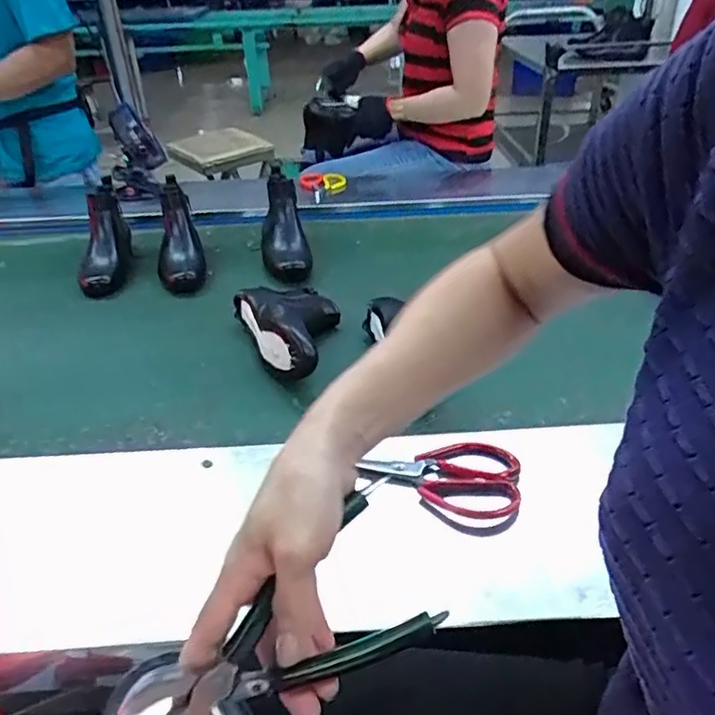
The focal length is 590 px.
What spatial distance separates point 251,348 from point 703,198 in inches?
29.08

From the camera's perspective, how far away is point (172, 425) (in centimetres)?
75.0

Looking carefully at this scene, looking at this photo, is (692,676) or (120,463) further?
(120,463)

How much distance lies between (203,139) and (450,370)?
79.43 inches

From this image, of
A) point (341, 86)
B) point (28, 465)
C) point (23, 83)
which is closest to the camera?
point (28, 465)

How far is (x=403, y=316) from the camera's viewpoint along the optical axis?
0.41 meters

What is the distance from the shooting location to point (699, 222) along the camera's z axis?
22.5 cm

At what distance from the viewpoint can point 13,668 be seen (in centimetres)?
51.4

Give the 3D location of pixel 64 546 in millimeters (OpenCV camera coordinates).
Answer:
(-307, 198, 619)

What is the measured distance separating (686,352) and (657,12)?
2191 mm

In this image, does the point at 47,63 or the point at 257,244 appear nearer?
the point at 257,244

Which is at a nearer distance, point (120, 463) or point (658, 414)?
point (658, 414)

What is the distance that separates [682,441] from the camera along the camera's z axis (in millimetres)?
222

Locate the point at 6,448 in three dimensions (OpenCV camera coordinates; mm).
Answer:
(-423, 110, 713)

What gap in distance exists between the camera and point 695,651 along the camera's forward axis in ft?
0.66

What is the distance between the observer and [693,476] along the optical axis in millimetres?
214

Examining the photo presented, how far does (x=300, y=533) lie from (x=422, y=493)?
30.5 cm

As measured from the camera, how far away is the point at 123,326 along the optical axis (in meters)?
1.03

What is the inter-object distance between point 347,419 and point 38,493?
1.506 ft

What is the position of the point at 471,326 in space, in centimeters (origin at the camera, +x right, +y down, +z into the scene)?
(8.0, -2.1, 41.5)

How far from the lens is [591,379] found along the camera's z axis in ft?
2.52

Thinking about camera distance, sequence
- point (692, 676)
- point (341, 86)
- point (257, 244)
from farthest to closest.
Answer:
1. point (341, 86)
2. point (257, 244)
3. point (692, 676)

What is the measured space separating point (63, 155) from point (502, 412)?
141.0 cm
